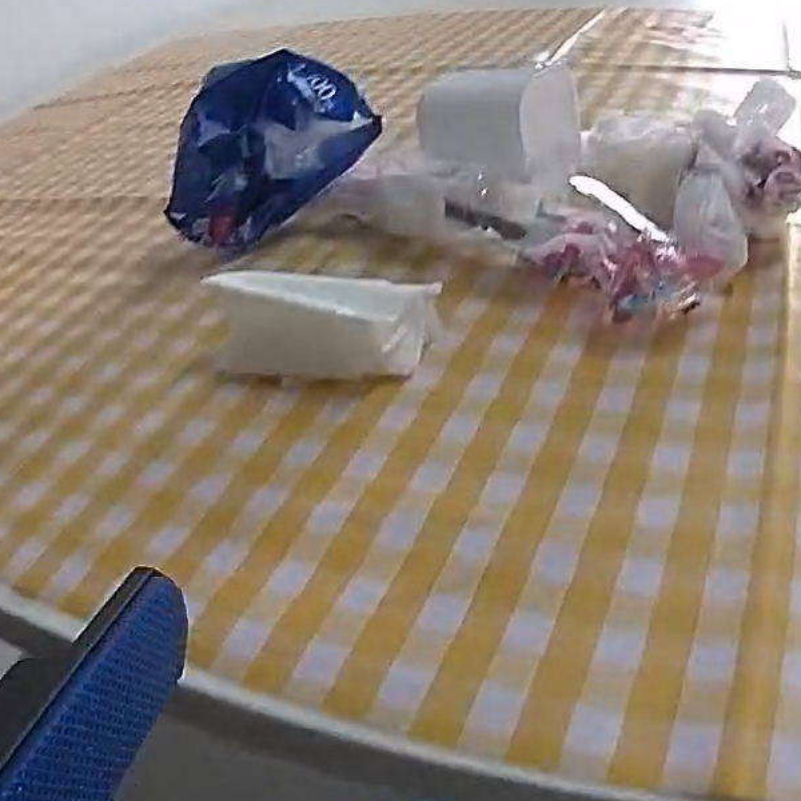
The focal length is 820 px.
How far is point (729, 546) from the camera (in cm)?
19.9
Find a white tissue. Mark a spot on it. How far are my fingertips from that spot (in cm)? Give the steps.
Where the fingertips would meet: pixel (519, 578), depth ≈ 12.9 cm
White tissue: pixel (293, 327), depth ≈ 26.7 cm
Forward = object depth - fingertip depth = 26.7 - 12.9 = 13.8 cm
Right of the fingertips ≈ -7.4 cm
Down from the fingertips ≈ -4.5 cm
Total distance = √(forward² + right² + down²) = √(13.8² + (-7.4)² + (-4.5)²) = 16.3 cm
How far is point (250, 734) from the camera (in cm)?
17.6
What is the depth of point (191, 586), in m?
0.202
